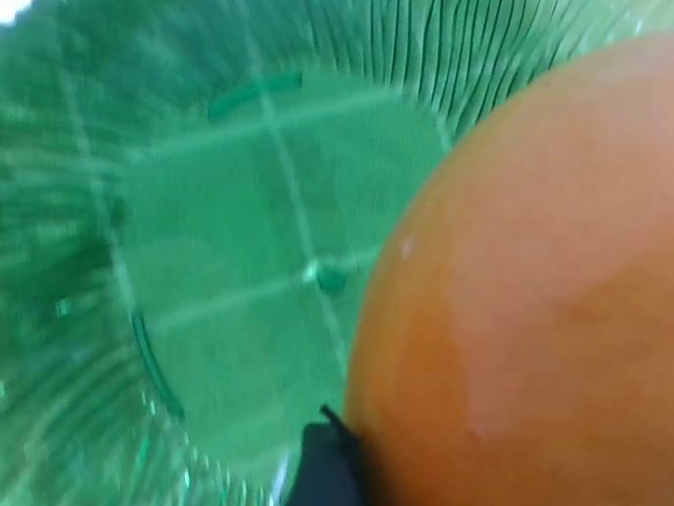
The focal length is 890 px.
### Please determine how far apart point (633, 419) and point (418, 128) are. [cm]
18.8

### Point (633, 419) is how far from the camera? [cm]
9.0

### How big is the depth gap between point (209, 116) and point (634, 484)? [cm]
15.4

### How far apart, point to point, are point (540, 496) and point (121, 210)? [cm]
16.3

